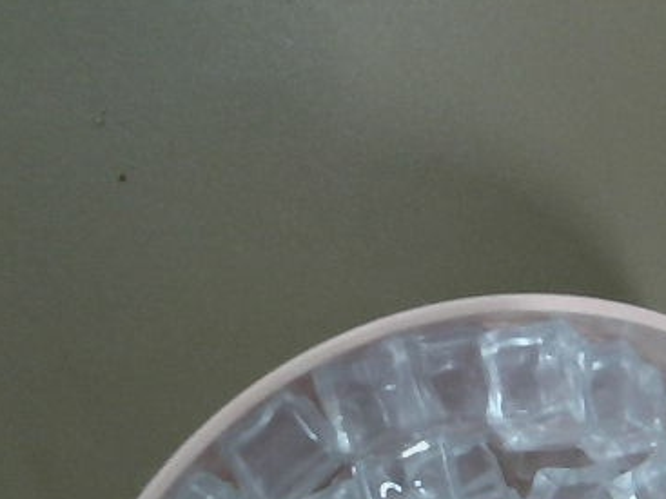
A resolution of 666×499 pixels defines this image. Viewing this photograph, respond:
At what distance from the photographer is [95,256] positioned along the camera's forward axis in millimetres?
261

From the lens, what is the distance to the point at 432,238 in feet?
0.88

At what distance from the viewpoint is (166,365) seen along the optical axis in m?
0.26

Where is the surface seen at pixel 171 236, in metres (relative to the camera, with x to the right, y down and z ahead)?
(-0.050, -0.004, 0.263)

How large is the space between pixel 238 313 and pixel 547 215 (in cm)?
10.4

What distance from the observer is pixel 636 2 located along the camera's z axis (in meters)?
0.27

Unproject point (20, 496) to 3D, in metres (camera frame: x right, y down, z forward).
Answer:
(-0.097, 0.077, 0.260)

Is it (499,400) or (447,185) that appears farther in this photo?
(447,185)

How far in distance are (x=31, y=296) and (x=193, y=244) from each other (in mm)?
51

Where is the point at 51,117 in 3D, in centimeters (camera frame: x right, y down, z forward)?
(-8.5, -4.0, 26.0)

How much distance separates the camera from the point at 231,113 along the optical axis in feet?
0.87

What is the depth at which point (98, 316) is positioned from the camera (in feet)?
0.86

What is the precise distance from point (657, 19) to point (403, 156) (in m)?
0.10

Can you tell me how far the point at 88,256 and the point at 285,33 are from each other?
92 mm

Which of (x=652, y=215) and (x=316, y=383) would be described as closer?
(x=316, y=383)

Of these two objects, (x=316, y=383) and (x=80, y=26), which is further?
(x=80, y=26)

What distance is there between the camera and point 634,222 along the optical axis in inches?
10.76

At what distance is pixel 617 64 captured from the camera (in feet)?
0.90

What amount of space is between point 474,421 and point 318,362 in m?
0.05

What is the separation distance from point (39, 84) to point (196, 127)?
0.158 feet

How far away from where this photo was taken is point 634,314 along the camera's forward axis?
174mm
